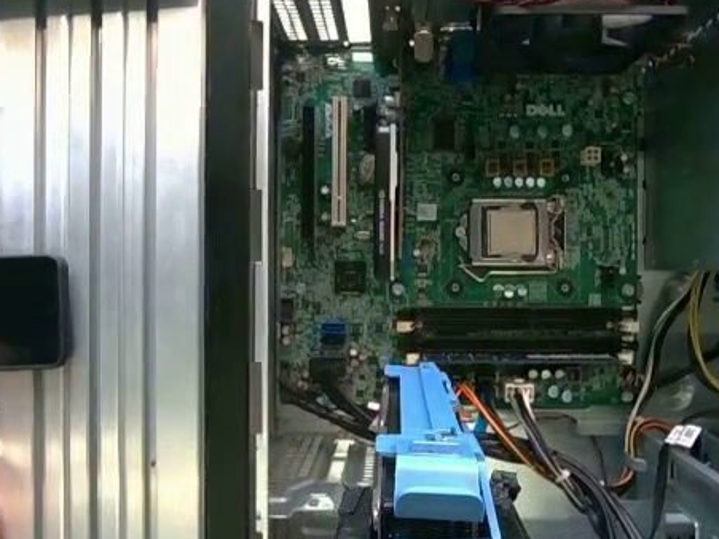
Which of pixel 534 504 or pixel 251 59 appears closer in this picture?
pixel 251 59

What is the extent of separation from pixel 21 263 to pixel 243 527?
10.81 inches

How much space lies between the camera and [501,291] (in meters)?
0.425

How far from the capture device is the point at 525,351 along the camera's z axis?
417mm

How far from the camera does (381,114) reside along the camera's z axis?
1.394ft

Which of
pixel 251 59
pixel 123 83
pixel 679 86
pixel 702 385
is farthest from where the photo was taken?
pixel 123 83

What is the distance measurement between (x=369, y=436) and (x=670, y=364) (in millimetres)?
220

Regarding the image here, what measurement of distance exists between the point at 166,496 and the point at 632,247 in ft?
1.212

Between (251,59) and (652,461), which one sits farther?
(652,461)

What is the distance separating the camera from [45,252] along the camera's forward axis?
457 millimetres

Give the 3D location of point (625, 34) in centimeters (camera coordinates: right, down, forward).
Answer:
(14.1, -12.4, 32.4)

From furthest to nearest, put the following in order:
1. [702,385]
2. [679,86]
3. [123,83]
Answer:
[123,83], [702,385], [679,86]

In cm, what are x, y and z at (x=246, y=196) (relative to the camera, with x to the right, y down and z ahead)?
(-4.9, -3.2, 27.7)

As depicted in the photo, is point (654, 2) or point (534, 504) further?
point (534, 504)

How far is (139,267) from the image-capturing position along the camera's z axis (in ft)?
1.489

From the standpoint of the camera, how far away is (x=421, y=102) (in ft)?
1.405

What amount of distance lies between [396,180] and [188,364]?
8.14 inches

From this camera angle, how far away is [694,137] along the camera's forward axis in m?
0.358

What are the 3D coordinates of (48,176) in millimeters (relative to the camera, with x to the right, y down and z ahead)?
(-221, -67, 458)

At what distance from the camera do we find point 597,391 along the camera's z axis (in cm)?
42.4

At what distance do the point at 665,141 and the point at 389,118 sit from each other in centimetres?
18.3

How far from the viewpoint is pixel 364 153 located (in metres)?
0.426

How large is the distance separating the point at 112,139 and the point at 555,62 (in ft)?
1.004
